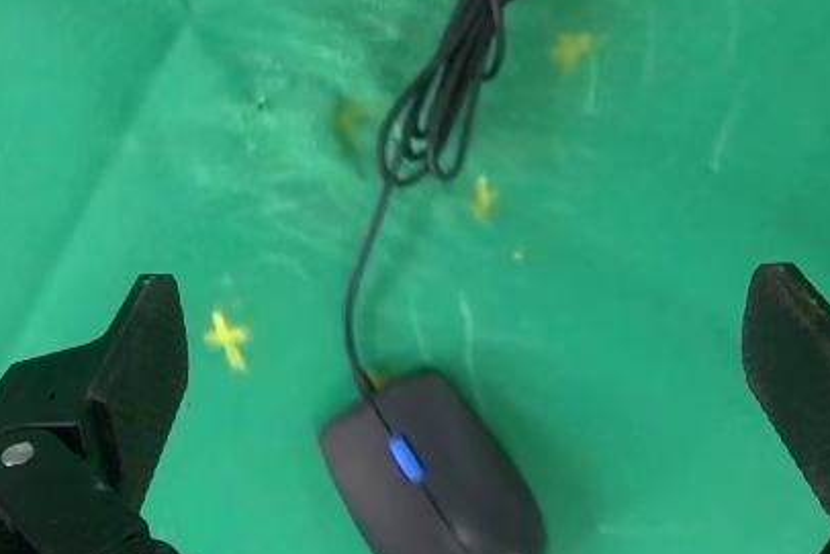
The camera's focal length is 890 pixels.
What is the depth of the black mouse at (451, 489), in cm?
32.6
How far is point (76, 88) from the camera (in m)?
0.271
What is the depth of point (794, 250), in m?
0.347
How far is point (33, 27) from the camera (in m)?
0.263
